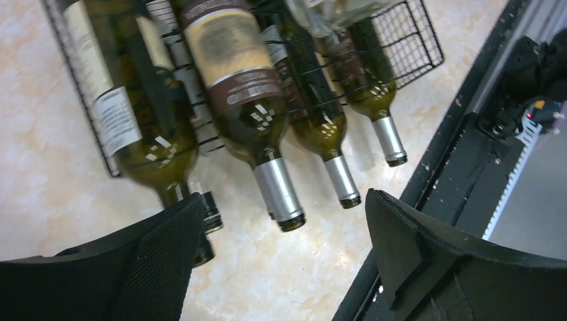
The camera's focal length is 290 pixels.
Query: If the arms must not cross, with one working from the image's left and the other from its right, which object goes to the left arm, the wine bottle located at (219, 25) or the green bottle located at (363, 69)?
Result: the wine bottle
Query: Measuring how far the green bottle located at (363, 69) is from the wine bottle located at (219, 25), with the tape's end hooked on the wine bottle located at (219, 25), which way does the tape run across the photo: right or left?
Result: right
